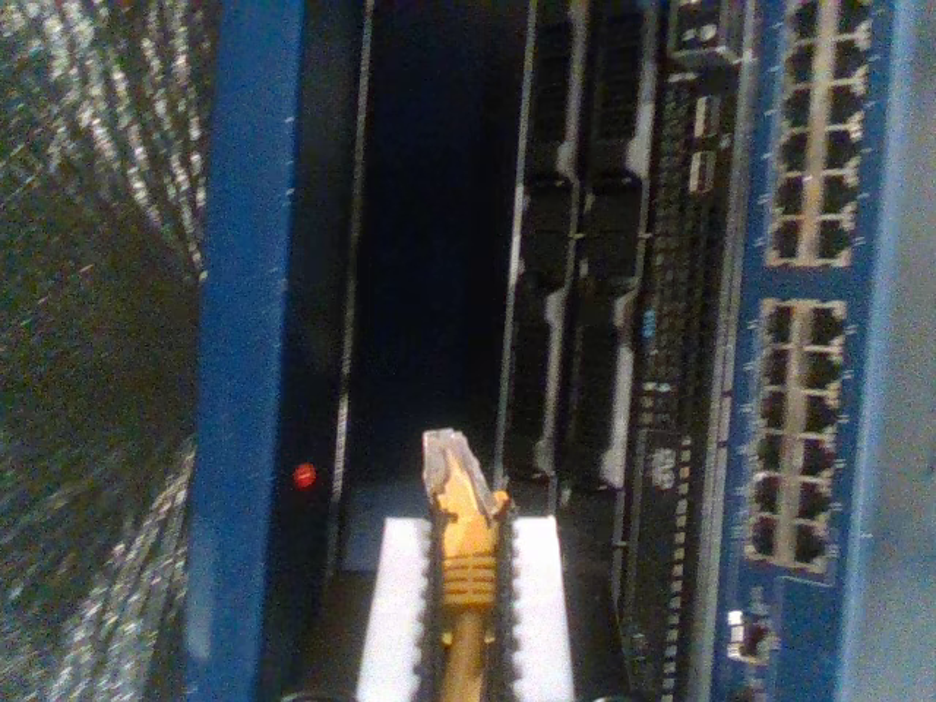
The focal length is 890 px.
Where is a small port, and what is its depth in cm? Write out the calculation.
Pixel: (810, 547)
Endpoints: (809, 525), (809, 563)
Size in pixels = 563 - 525 = 38 px
Real size ≈ 1.3 cm
Distance from the camera = focal length × real size / size in pixels = 890 × 1.3 / 38 = 30.4 cm
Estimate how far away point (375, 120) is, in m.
0.419
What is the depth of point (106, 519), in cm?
32.3
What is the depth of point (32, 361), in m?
0.298
